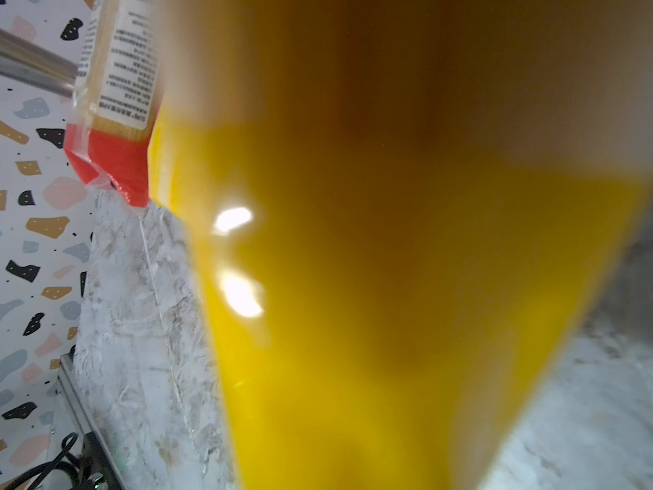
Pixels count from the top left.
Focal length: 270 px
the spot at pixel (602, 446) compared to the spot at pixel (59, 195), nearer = spot at pixel (602, 446)
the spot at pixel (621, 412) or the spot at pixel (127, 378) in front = spot at pixel (621, 412)
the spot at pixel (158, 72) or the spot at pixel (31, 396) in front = spot at pixel (158, 72)
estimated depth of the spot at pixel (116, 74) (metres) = 0.208
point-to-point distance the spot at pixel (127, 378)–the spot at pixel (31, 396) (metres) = 0.367
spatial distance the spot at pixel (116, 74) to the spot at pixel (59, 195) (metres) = 0.471
